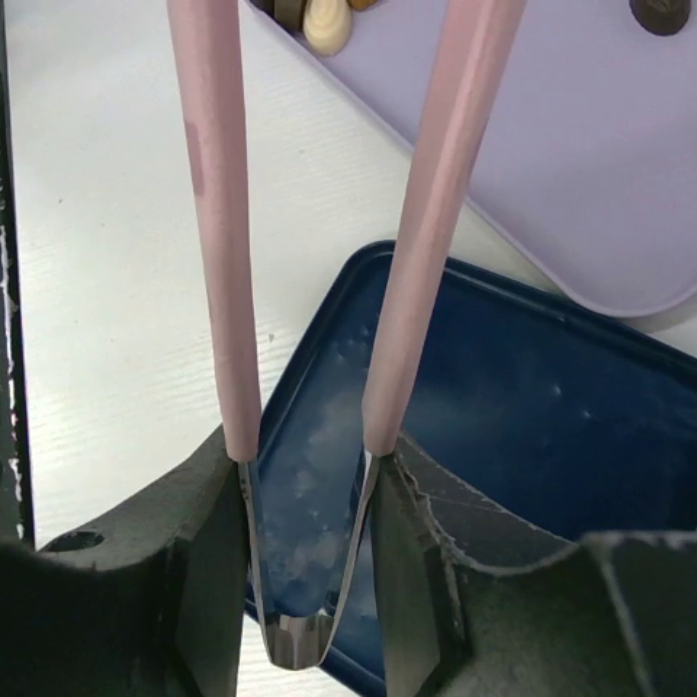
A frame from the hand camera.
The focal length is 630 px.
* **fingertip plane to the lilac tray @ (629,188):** 154 mm
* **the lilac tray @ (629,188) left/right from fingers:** 143 mm right
